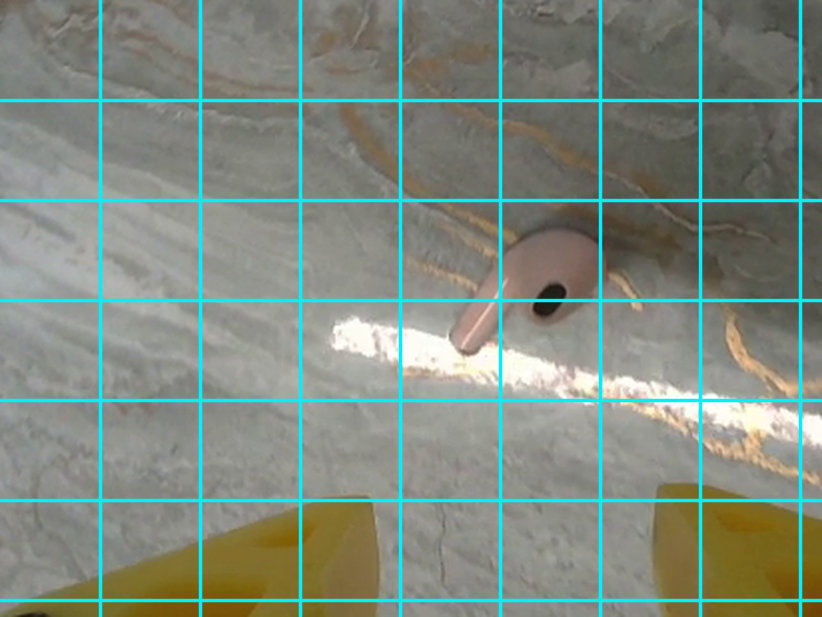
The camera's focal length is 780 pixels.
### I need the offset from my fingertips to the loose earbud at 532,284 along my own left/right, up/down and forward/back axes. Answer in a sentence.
The loose earbud at 532,284 is 3 millimeters right, 14 millimeters up and 33 millimeters forward.

